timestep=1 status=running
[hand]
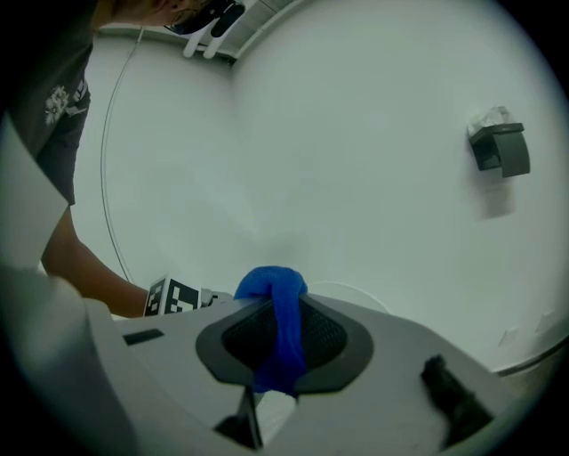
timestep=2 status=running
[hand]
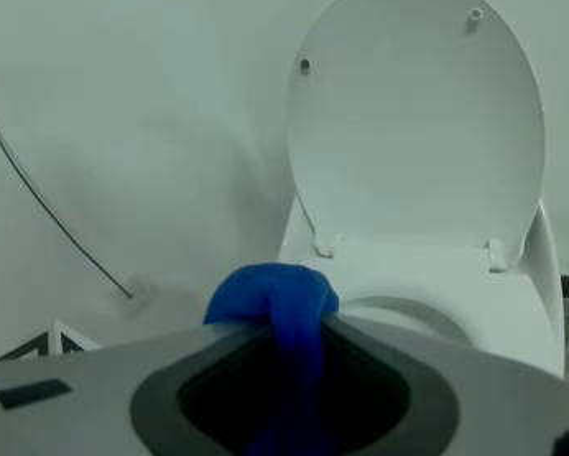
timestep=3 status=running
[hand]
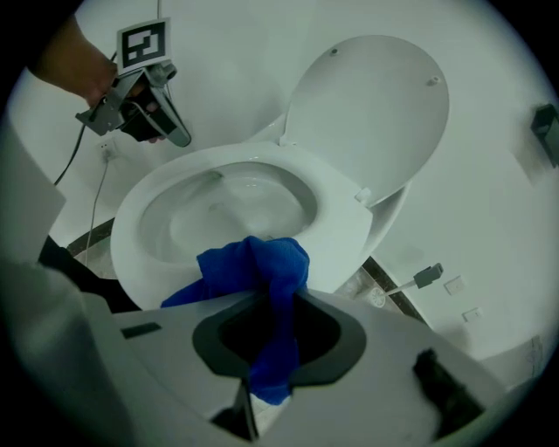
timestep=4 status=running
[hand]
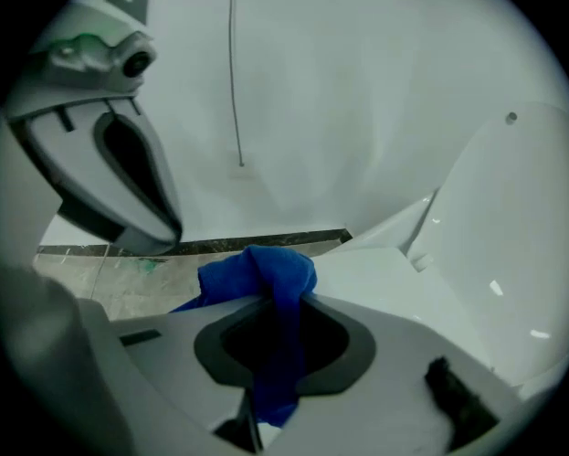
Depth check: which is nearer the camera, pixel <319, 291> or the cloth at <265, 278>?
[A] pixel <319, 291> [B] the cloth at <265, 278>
B
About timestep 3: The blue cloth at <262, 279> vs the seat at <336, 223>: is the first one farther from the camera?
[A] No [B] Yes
A
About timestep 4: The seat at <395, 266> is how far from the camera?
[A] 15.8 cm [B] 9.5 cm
A
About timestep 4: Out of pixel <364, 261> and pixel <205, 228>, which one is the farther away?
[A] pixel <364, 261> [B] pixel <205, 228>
B
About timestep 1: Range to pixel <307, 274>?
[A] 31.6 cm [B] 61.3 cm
B
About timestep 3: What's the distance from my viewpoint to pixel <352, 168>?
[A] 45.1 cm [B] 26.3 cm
B
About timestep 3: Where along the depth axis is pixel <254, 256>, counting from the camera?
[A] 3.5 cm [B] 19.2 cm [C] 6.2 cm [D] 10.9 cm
D
